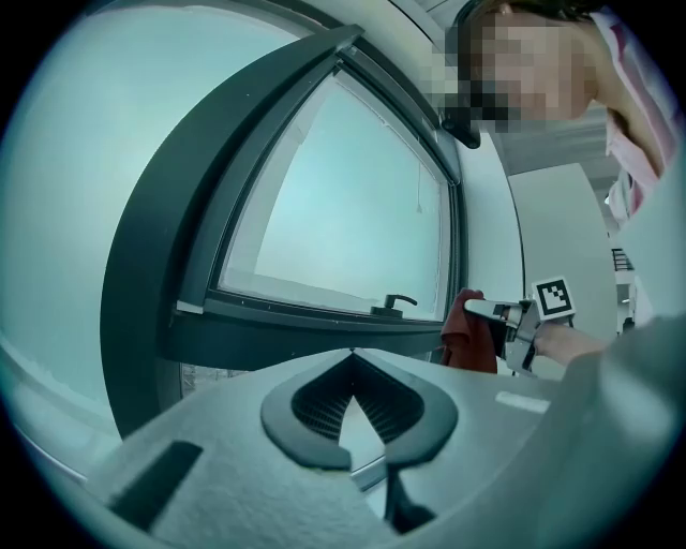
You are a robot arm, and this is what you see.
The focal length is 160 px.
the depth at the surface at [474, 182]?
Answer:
70.4 cm.
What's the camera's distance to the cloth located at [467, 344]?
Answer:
23.3 cm.
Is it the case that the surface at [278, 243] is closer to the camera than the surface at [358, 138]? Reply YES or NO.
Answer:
YES.
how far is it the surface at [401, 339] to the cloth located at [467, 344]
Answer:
18.5 cm.
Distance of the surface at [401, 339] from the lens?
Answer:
39.7 cm.
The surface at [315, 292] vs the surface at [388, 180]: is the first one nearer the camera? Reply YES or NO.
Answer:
YES.
